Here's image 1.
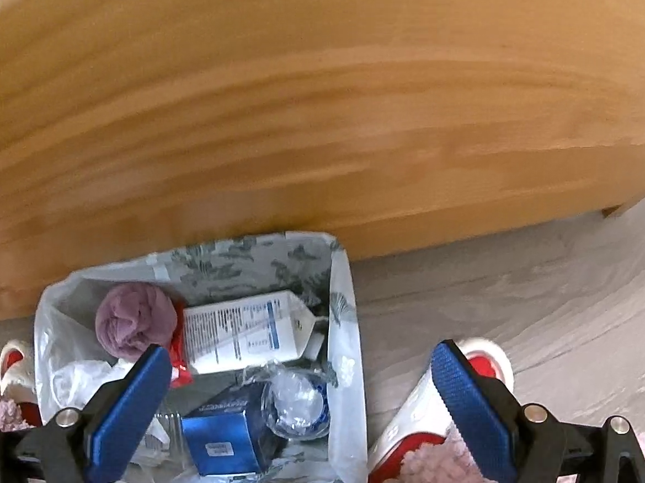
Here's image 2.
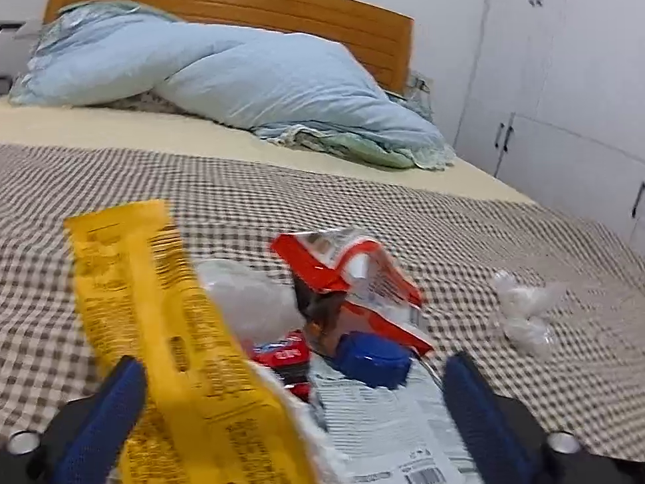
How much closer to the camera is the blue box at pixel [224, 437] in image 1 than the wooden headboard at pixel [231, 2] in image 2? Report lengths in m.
1.352 m
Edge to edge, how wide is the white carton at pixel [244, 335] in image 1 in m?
about 0.066 m
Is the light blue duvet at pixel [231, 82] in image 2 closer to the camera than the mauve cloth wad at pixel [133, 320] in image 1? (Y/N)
N
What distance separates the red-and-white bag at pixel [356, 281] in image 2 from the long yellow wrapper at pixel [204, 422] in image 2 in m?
about 0.131 m
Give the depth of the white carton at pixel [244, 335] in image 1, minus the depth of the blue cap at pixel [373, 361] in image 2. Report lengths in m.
0.069 m
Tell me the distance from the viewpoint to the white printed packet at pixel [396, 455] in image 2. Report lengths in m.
about 0.197 m
